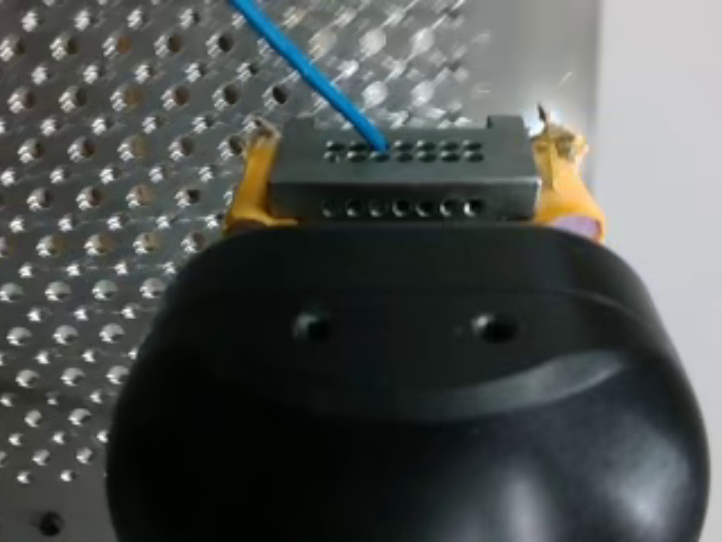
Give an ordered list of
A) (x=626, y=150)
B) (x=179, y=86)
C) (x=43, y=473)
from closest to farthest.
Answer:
1. (x=179, y=86)
2. (x=626, y=150)
3. (x=43, y=473)

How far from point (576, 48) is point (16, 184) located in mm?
237

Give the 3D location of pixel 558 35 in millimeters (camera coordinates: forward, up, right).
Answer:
(277, 96, 81)

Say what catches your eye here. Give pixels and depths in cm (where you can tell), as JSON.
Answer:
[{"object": "dark grey block connector", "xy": [398, 170]}, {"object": "perforated table", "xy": [37, 170], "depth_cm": 28.3}, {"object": "thin blue cable", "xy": [294, 62]}]

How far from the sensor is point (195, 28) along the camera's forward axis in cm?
27.0

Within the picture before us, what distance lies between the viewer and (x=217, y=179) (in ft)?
0.939

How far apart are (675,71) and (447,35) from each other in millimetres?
101

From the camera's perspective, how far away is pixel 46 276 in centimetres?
29.5

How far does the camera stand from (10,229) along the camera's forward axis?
0.948 feet

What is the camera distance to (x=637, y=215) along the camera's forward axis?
307 millimetres

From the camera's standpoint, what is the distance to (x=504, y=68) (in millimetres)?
279

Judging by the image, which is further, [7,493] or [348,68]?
[7,493]

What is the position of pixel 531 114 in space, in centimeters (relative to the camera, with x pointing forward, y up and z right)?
(28.5, 6.6, 7.2)

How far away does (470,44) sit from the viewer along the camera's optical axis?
0.907 feet

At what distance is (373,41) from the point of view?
0.902ft

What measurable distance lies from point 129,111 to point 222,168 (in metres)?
0.042

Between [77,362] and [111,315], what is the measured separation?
0.028 metres
